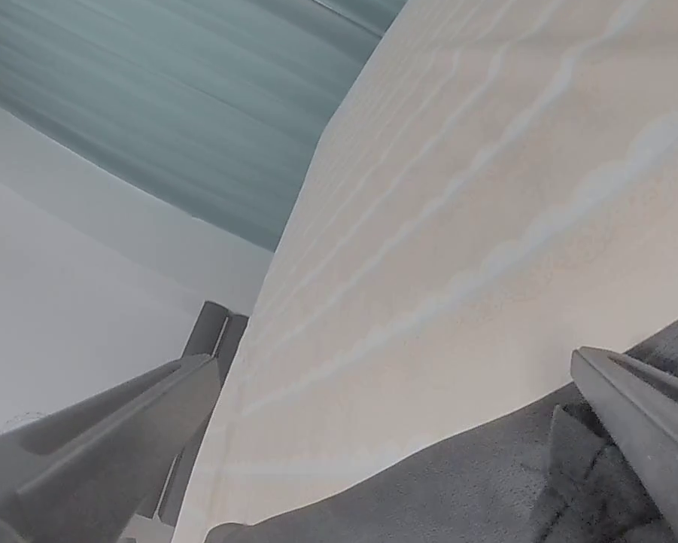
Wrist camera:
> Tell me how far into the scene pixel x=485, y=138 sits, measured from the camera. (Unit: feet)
0.7ft or so.
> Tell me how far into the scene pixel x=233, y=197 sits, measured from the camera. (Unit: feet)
7.6ft or so.
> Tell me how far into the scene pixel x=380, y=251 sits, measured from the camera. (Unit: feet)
1.1ft or so.
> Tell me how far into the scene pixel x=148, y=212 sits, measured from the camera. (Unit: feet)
7.7ft or so.
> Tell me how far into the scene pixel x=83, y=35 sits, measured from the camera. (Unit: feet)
4.9ft or so.
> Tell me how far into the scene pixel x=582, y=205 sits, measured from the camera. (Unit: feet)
0.4ft or so.
